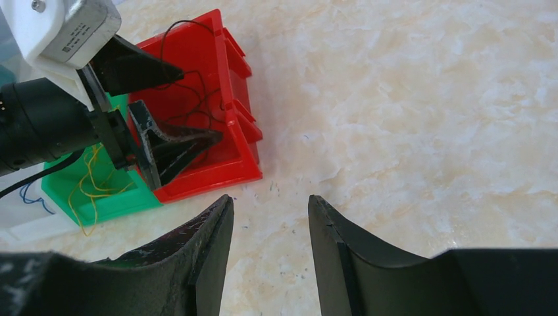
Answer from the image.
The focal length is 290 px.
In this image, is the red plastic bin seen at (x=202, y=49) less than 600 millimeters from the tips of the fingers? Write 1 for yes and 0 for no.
1
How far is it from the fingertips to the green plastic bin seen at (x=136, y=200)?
226 millimeters
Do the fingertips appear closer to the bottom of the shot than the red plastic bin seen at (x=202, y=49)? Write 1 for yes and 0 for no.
1
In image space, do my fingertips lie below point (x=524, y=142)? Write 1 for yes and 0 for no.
1
